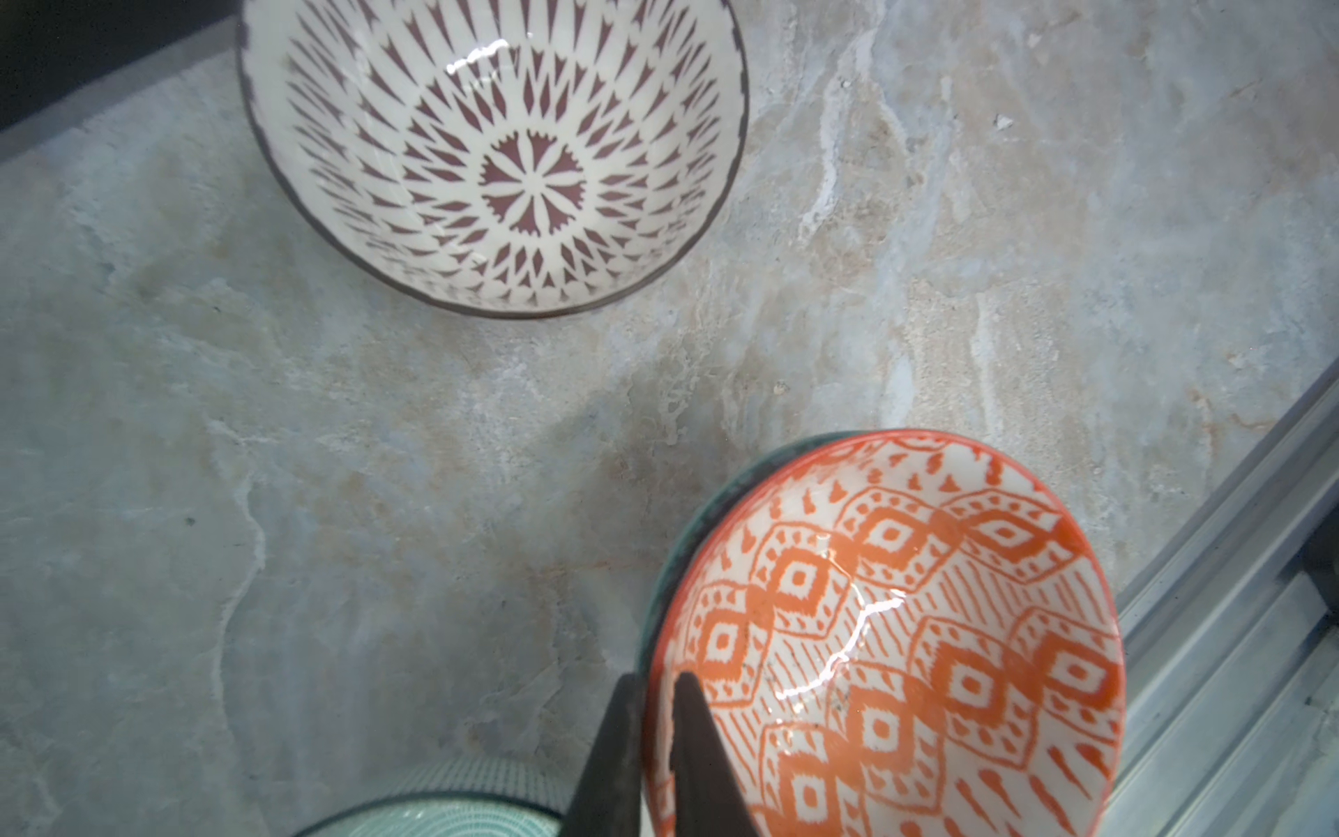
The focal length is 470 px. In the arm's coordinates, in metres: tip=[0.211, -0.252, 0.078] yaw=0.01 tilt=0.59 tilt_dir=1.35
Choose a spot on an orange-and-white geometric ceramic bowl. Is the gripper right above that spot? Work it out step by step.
Orange-and-white geometric ceramic bowl: at (890, 614)
Spot straight below the gripper: (624, 607)
Error right in the picture ≈ 0.076 m
Error up in the picture ≈ 0.003 m
Picture right, in the arm's axes = (cos(yaw), sin(yaw)) = (cos(0.01), sin(0.01)) = (1.000, 0.010)
Picture up, in the arm's axes = (-sin(yaw), cos(yaw)) = (-0.010, 1.000)
Move = error right × picture right + error up × picture up = 0.076 × (1.000, 0.010) + 0.003 × (-0.010, 1.000) = (0.076, 0.004) m
Goal = tip + move = (0.211, -0.252) + (0.076, 0.004) = (0.287, -0.248) m
Length of the move = √(0.076² + 0.004²) = 0.076 m
Lined up (within 0.02 m)? 0.076 ≥ 0.02, so no
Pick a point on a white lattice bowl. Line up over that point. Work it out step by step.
White lattice bowl: at (504, 146)
Spot straight below the gripper: (624, 607)
Error right in the picture ≈ -0.042 m
Error up in the picture ≈ 0.142 m
Picture right, in the arm's axes = (cos(yaw), sin(yaw)) = (cos(0.01), sin(0.01)) = (1.000, 0.010)
Picture up, in the arm's axes = (-sin(yaw), cos(yaw)) = (-0.010, 1.000)
Move = error right × picture right + error up × picture up = -0.042 × (1.000, 0.010) + 0.142 × (-0.010, 1.000) = (-0.043, 0.142) m
Goal = tip + move = (0.211, -0.252) + (-0.043, 0.142) = (0.168, -0.110) m
Length of the move = √((-0.043)² + 0.142²) = 0.148 m
Lined up before moving (within 0.02 m)? 0.148 ≥ 0.02, so no
